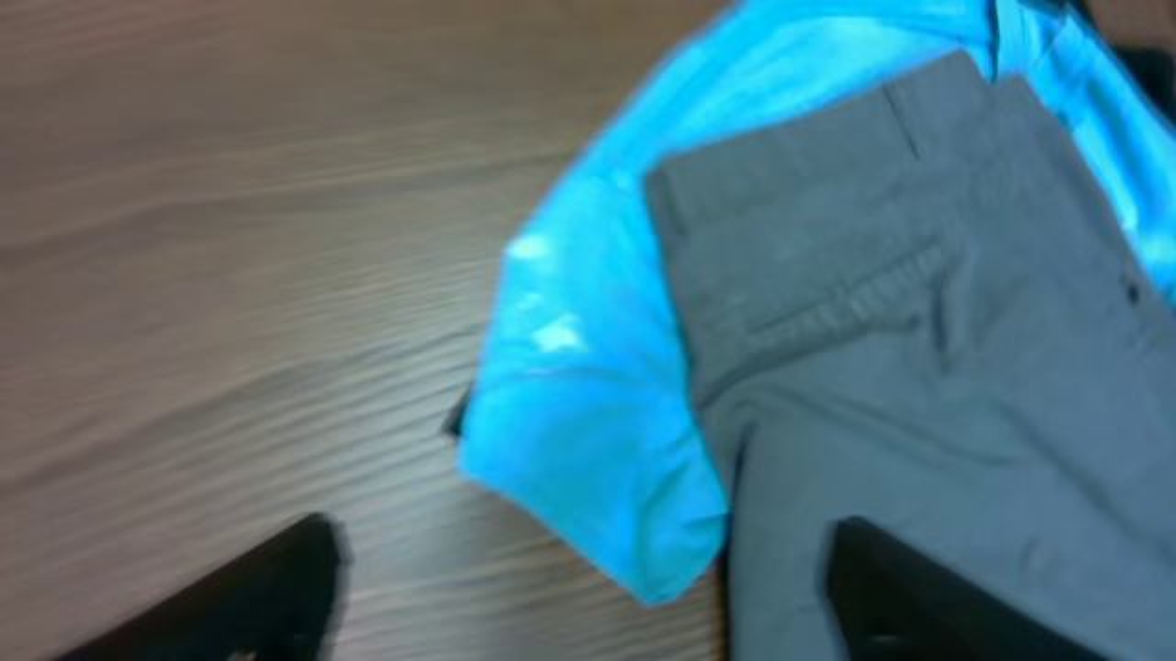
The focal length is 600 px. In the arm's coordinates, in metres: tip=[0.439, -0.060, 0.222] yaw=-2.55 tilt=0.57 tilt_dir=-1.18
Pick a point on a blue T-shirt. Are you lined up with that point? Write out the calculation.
Blue T-shirt: at (581, 437)
Spot straight below the gripper: (530, 446)
Error right in the picture ≈ 0.027 m
Error up in the picture ≈ 0.004 m
Picture right, in the arm's axes = (cos(yaw), sin(yaw)) = (cos(-2.55), sin(-2.55)) = (-0.830, -0.558)
Picture up, in the arm's axes = (-sin(yaw), cos(yaw)) = (0.558, -0.830)
Move = error right * picture right + error up * picture up = 0.027 * (-0.830, -0.558) + 0.004 * (0.558, -0.830) = (-0.020, -0.018) m
New position = tip + move = (0.439, -0.060) + (-0.020, -0.018) = (0.419, -0.078) m
Distance to move = sqrt((-0.020)^2 + (-0.018)^2) = 0.027 m
Lined up (within 0.02 m)? 0.027 >= 0.02, so no
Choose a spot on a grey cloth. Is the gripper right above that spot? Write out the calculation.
Grey cloth: at (928, 329)
Spot straight below the gripper: (530, 446)
Error right in the picture ≈ 0.208 m
Error up in the picture ≈ 0.062 m
Picture right, in the arm's axes = (cos(yaw), sin(yaw)) = (cos(-2.55), sin(-2.55)) = (-0.830, -0.558)
Picture up, in the arm's axes = (-sin(yaw), cos(yaw)) = (0.558, -0.830)
Move = error right * picture right + error up * picture up = 0.208 * (-0.830, -0.558) + 0.062 * (0.558, -0.830) = (-0.138, -0.168) m
New position = tip + move = (0.439, -0.060) + (-0.138, -0.168) = (0.301, -0.228) m
Distance to move = sqrt((-0.138)^2 + (-0.168)^2) = 0.217 m
Lined up (within 0.02 m)? 0.217 >= 0.02, so no
